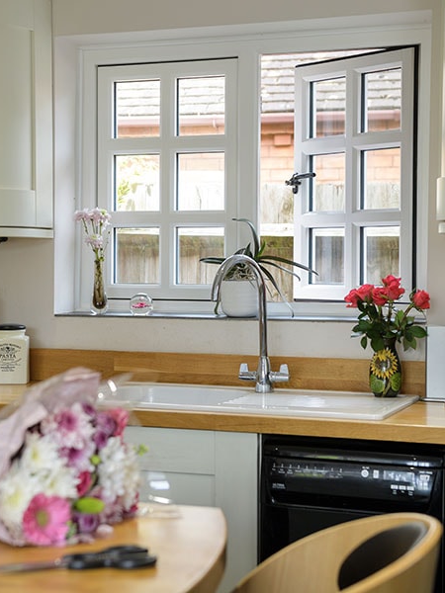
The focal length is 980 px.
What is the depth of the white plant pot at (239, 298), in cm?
335.0
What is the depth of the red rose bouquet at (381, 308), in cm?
295.1
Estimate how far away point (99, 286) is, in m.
3.541
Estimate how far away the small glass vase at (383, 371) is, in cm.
298.0
